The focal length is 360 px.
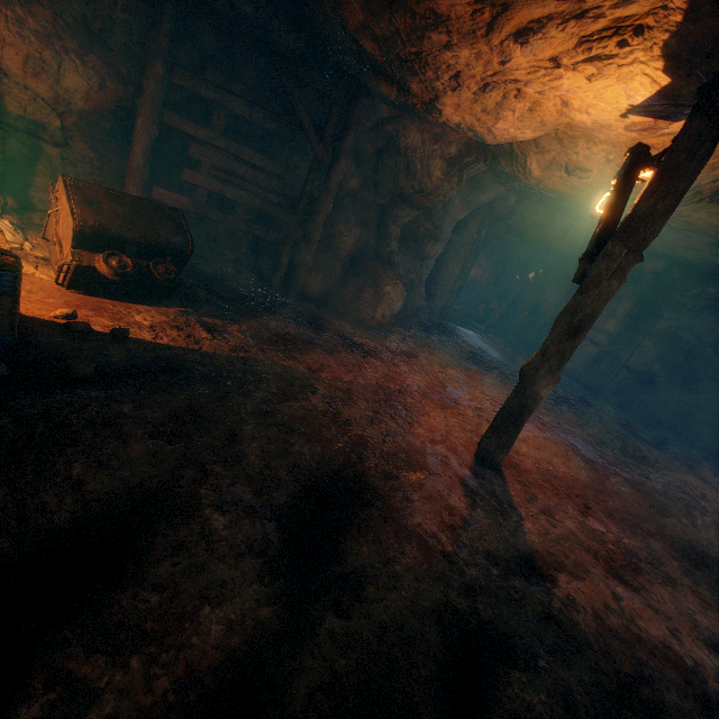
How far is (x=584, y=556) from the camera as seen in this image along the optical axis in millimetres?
3859

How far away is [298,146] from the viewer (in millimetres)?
8680

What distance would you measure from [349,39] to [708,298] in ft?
45.2

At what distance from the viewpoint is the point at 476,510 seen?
3869 mm

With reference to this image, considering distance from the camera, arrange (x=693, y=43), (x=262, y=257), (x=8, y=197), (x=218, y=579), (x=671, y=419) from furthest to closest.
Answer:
(x=671, y=419), (x=262, y=257), (x=8, y=197), (x=693, y=43), (x=218, y=579)

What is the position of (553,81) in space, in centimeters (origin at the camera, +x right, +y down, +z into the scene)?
(254, -364, 470)

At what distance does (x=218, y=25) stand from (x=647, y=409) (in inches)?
661

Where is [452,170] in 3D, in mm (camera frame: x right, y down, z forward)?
(2260, -4616, 8766)

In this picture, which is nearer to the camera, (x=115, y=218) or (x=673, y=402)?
(x=115, y=218)

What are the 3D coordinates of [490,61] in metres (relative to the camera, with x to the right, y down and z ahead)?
(1.62, -3.69, 4.45)

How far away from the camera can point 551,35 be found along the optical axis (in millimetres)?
3818

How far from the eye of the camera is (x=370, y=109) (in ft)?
25.7

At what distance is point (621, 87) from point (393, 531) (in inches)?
231

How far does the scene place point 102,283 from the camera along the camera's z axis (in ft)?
15.6

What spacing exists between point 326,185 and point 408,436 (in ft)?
18.6

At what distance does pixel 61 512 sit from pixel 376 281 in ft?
27.0

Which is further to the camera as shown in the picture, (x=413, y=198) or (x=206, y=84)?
(x=413, y=198)

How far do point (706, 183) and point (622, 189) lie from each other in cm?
384

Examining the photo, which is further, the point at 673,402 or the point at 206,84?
the point at 673,402

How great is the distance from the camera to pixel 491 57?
14.3 ft

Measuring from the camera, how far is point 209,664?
1.75m

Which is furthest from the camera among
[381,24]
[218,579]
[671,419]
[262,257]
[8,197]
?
[671,419]

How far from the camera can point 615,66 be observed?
4.14 metres
